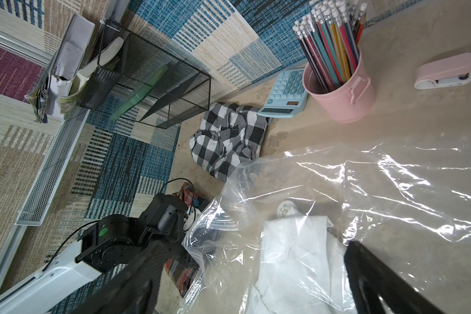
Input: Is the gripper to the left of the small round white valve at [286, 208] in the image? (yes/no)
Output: yes
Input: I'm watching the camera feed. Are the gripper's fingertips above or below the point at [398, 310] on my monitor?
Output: above
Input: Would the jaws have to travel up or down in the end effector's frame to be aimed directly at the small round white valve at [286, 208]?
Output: down
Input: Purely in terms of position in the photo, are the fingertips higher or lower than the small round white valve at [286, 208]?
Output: lower
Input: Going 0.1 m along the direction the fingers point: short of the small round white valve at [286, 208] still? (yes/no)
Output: yes
